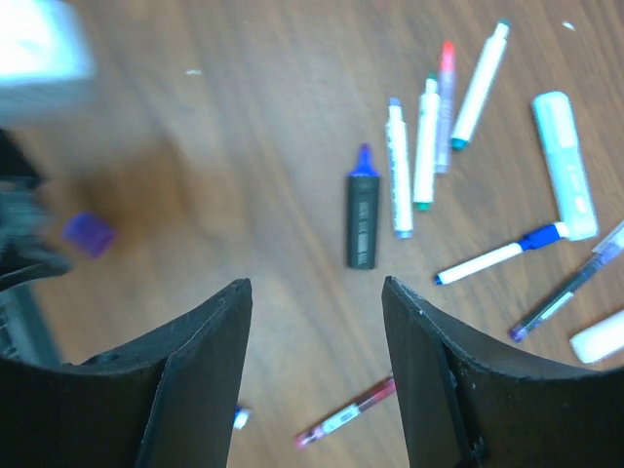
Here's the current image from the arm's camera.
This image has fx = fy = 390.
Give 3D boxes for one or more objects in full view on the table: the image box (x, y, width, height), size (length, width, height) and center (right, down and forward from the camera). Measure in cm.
1. light blue highlighter: [532, 91, 67, 150], [11.7, 2.6, 1.7], [20.1, -5.4, 30.0] cm
2. black marker: [347, 144, 33, 125], [9.5, 2.3, 1.7], [4.0, -2.1, 30.5] cm

